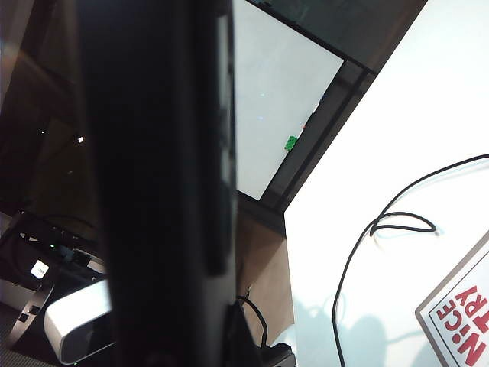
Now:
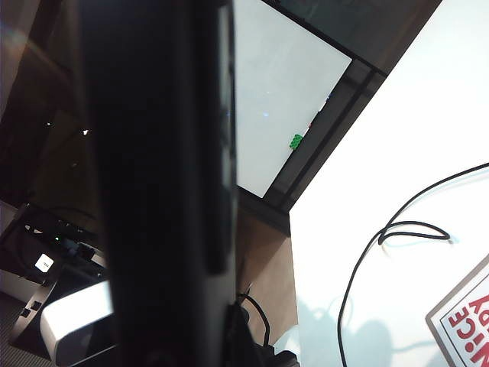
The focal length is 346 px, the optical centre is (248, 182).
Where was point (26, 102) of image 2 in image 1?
[20, 111]
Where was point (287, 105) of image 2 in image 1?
[281, 108]
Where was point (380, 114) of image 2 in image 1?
[370, 114]
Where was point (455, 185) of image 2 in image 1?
[442, 181]
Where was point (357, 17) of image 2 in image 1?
[348, 18]
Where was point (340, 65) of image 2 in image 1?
[332, 65]
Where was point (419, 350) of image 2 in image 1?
[408, 341]
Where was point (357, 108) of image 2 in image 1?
[350, 109]
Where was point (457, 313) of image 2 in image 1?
[444, 306]
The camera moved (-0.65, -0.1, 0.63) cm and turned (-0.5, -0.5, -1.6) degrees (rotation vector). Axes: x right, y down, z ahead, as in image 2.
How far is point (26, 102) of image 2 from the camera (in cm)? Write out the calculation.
Match in image 1: (20, 111)
Lens distortion: small
Without the rotation = (20, 111) rotated by (0.5, 0.5, 1.6) degrees = (26, 102)
Parallax in x = 26 - 26 = 0 px, too small to triangulate
Estimated depth ≈ 275.6 cm
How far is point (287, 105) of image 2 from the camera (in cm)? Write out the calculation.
Match in image 1: (281, 108)
Lens distortion: small
Without the rotation = (281, 108) rotated by (0.5, 0.5, 1.6) degrees = (286, 106)
Parallax in x = 286 - 287 = -1 px, too small to triangulate
Estimated depth ≈ 235.3 cm
